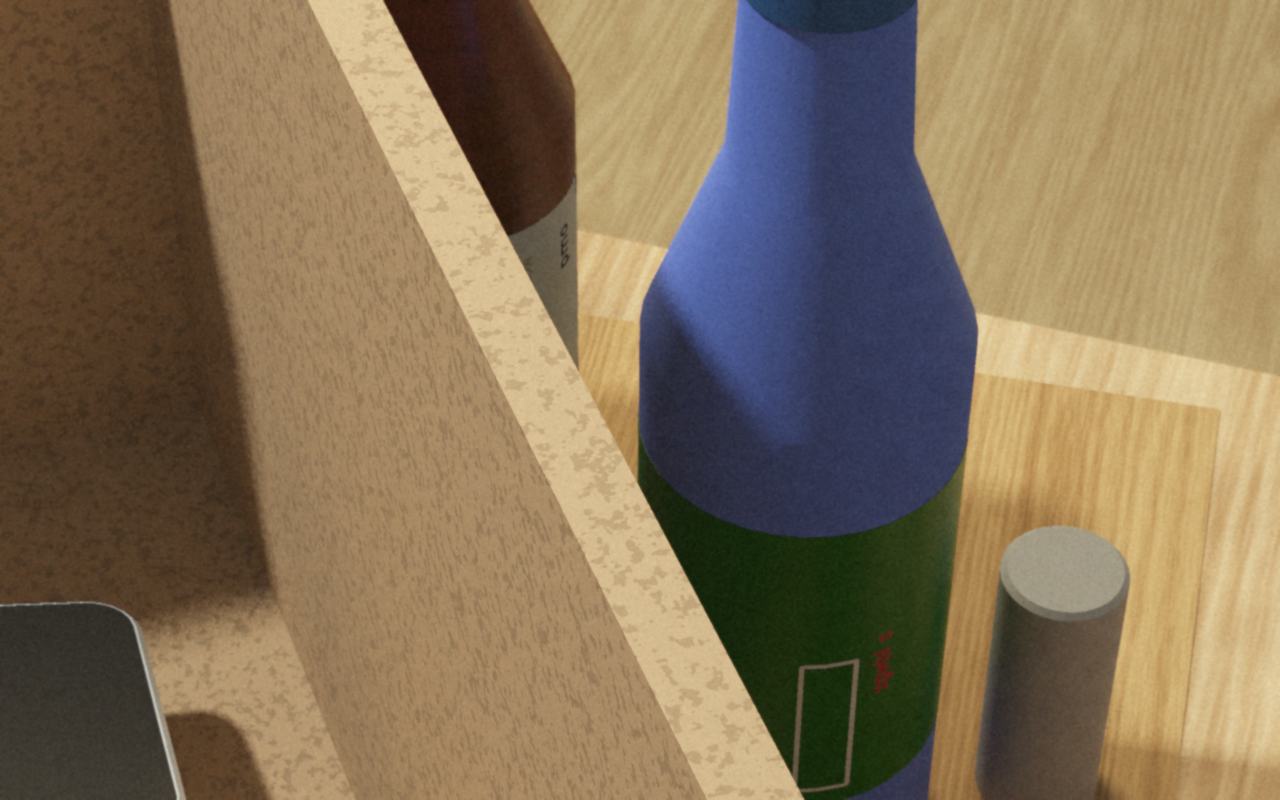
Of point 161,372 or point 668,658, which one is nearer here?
point 668,658

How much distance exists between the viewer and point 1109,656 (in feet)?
2.040

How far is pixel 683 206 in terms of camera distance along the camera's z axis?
1831 mm

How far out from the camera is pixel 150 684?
629 millimetres

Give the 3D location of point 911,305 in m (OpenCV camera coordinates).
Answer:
(0.046, -0.016, 0.534)

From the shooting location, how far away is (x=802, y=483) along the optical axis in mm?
545

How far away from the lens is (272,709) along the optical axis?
2.201 ft

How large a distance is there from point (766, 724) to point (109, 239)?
0.199m

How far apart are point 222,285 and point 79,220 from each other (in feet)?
0.170

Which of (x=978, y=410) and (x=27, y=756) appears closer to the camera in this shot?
(x=27, y=756)

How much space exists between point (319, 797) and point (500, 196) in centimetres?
13.2

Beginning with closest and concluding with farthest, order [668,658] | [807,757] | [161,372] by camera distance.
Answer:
1. [668,658]
2. [807,757]
3. [161,372]

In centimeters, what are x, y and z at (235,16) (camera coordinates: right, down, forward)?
(-7.1, -6.8, 55.7)

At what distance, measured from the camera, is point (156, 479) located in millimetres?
720

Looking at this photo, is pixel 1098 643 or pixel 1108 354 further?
pixel 1108 354

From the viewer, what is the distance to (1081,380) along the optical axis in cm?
75.0

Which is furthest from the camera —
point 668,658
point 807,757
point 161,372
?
point 161,372

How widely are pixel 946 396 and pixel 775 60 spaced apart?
7.5cm

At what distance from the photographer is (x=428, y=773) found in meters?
0.561

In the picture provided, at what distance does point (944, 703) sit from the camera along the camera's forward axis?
2.222 feet

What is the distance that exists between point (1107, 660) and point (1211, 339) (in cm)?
115.6

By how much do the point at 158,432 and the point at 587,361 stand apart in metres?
0.103

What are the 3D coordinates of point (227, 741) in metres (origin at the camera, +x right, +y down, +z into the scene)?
(-0.087, 0.072, 0.665)
